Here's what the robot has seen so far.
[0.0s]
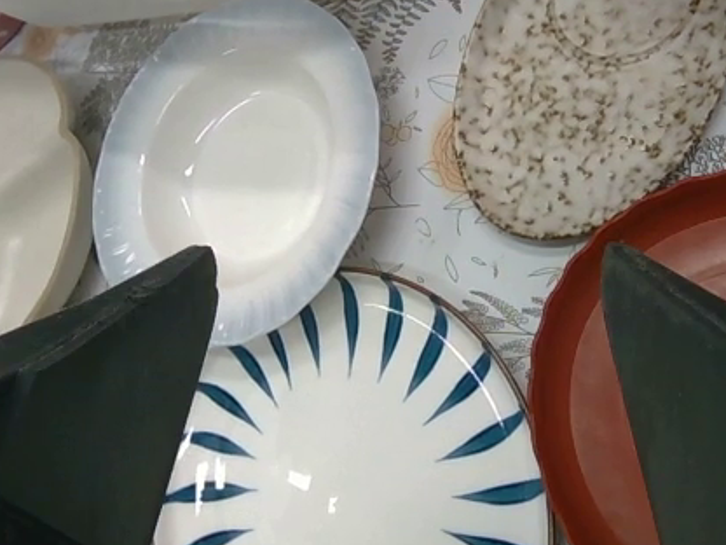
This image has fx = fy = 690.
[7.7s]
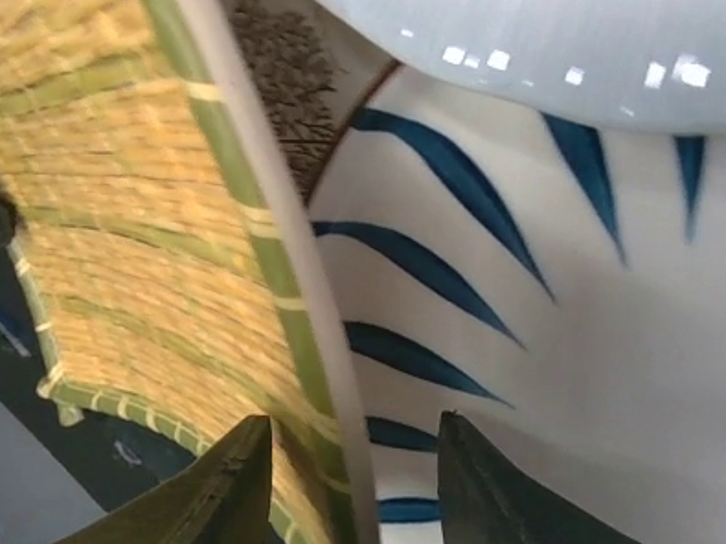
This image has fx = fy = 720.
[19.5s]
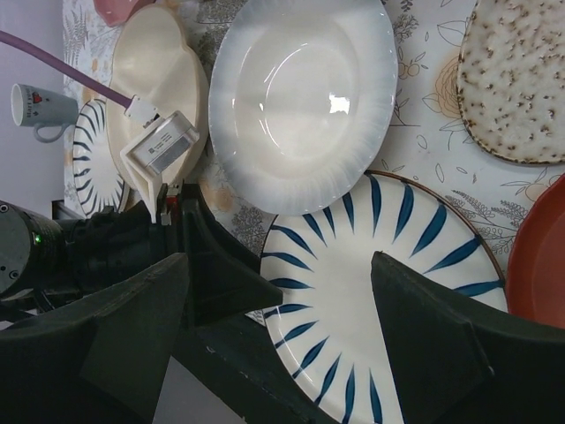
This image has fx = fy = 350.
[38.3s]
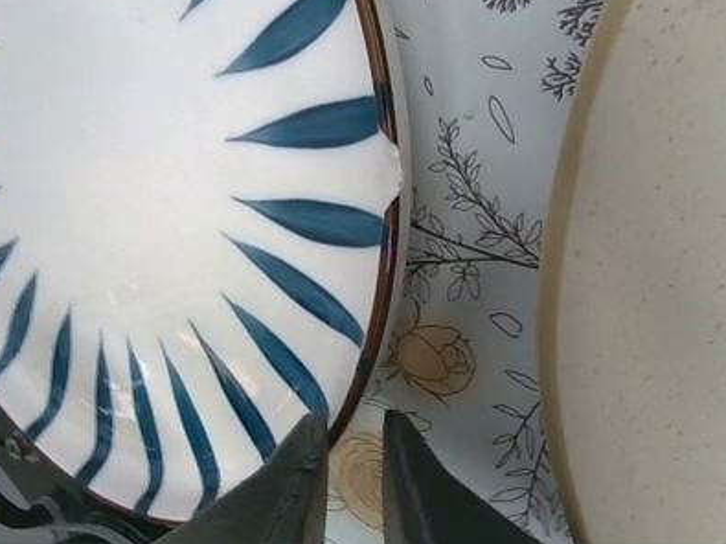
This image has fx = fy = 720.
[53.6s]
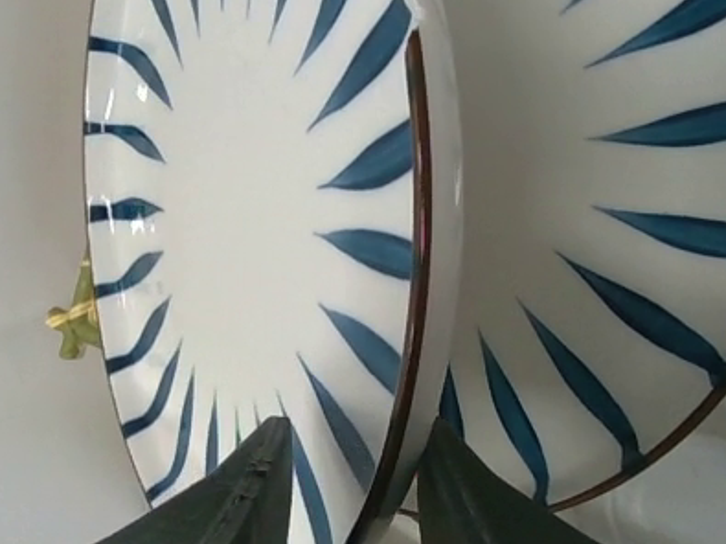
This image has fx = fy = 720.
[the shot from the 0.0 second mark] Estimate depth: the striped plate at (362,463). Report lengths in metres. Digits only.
0.305
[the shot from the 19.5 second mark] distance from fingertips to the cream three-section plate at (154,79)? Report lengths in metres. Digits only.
0.358
